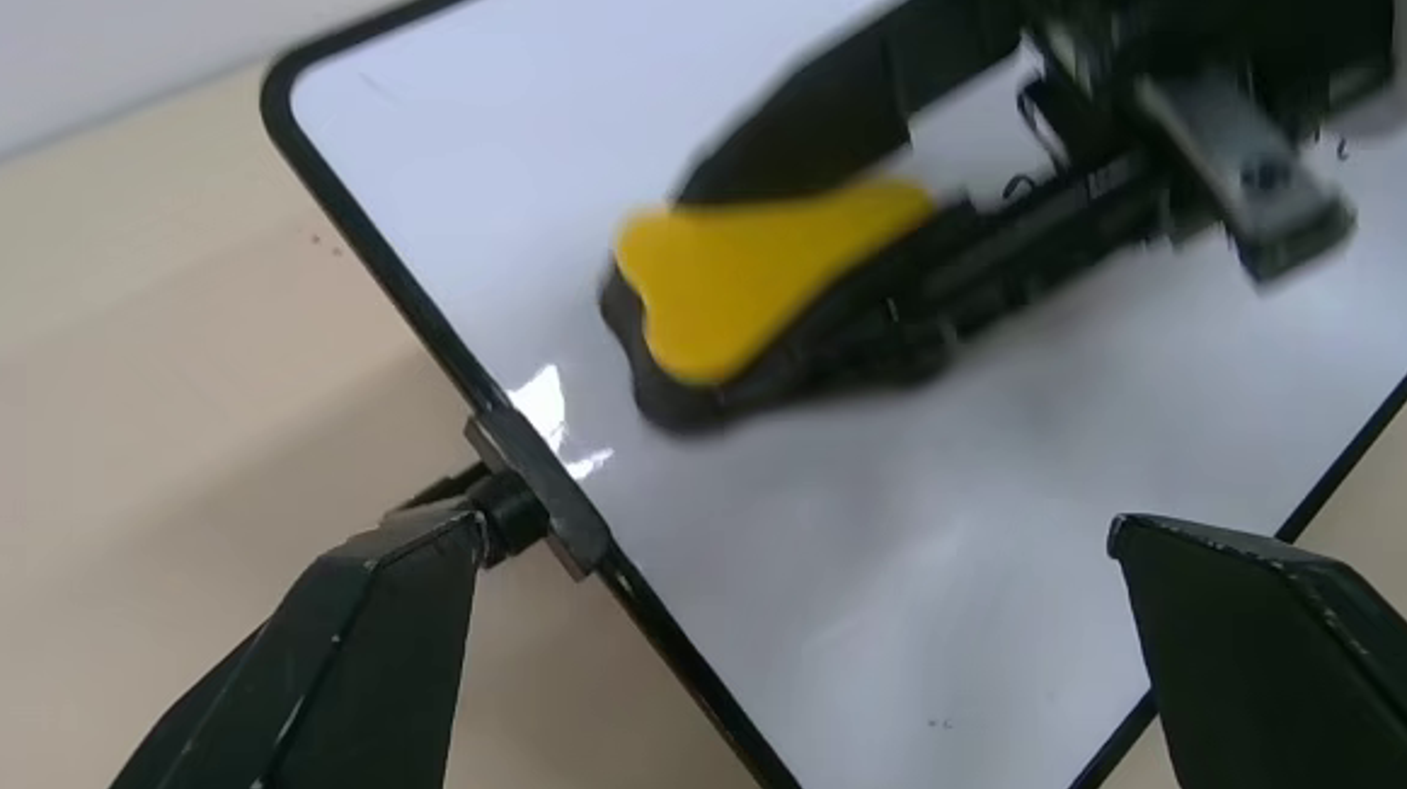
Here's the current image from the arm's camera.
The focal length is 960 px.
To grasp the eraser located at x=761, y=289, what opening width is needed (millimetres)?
46 mm

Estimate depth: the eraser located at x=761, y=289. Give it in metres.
0.157 m

